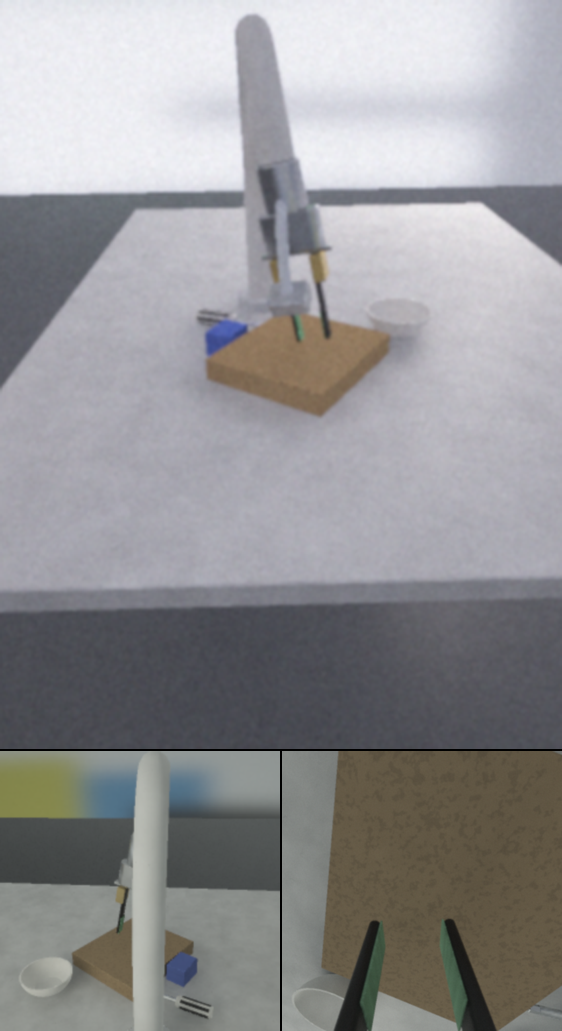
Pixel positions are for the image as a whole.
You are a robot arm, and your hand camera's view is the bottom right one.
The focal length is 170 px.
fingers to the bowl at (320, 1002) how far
9.5 inches.
